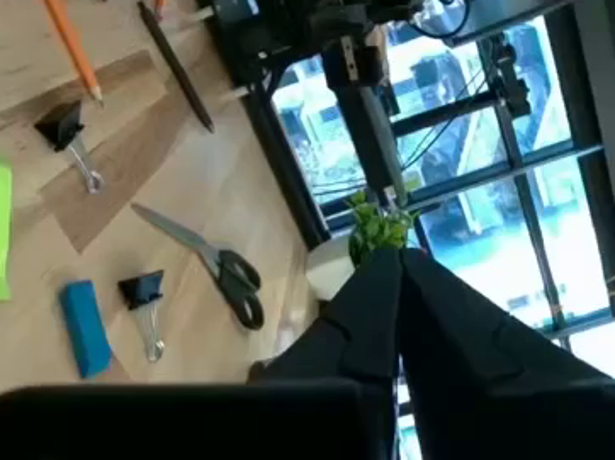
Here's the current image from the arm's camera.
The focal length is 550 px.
what's the forward distance to the scissors from the fingertips along the gripper's pointing direction
Answer:
13.6 inches
what's the forward distance to the blue eraser from the fingertips along the gripper's pointing direction
Answer:
5.5 inches
In the wrist cam view, is the scissors up or down from where the gripper points, and by how much?
Answer:
down: 8.0 inches
The gripper must shift which way to line up with the blue eraser, left or right?
Answer:
left
Left or right: where is the scissors relative to the jaws?
Answer:
left
